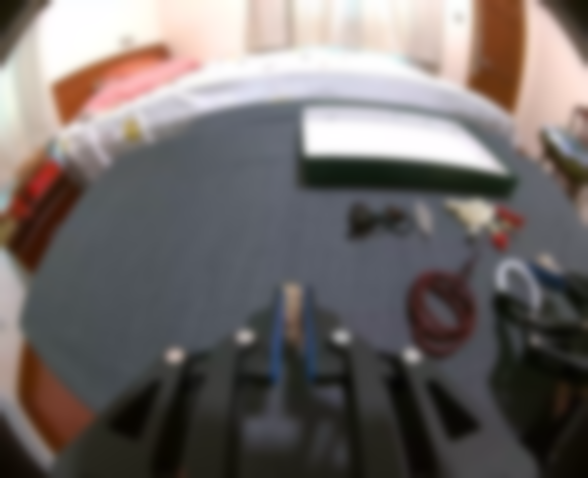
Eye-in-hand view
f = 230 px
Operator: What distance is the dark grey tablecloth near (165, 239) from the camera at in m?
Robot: 0.207
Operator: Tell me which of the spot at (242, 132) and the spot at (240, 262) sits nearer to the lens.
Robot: spot at (240, 262)
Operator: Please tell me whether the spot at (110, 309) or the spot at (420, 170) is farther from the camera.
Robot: spot at (420, 170)
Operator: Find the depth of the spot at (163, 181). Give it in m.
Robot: 0.281
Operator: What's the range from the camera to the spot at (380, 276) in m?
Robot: 0.169
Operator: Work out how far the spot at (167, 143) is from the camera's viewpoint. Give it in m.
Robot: 0.376
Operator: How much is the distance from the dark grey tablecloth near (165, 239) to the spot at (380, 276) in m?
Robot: 0.206
